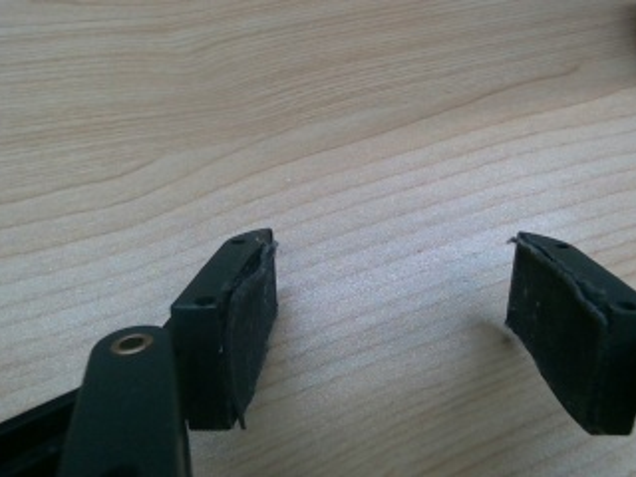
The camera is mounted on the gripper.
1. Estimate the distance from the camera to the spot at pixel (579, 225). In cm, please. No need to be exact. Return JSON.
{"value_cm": 12}
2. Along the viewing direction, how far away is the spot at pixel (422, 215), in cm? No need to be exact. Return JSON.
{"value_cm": 12}
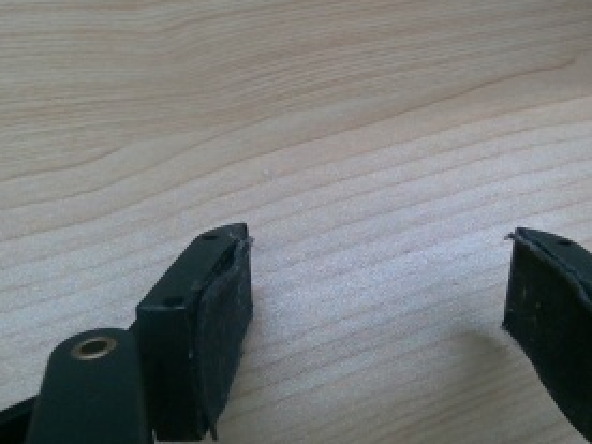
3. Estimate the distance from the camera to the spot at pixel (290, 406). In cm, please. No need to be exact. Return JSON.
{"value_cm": 10}
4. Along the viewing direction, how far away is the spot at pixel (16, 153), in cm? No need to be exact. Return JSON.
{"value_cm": 13}
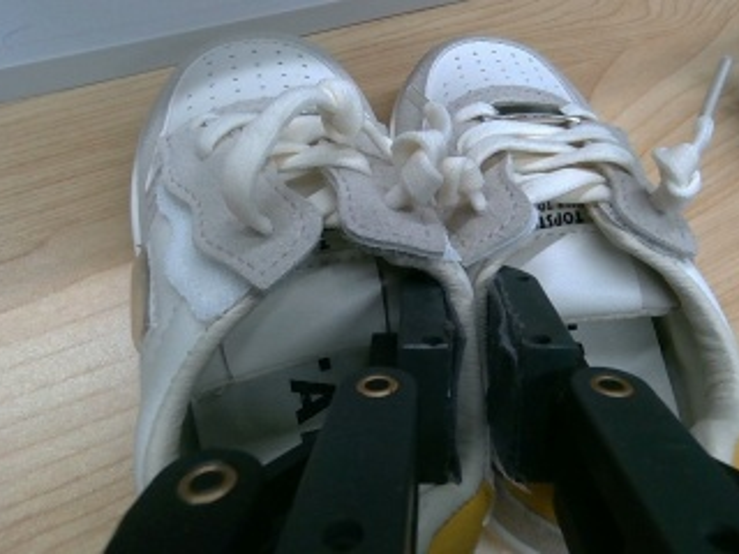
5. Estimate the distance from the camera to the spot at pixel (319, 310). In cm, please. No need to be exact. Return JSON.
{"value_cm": 9}
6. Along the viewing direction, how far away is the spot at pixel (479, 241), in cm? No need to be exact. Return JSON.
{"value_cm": 9}
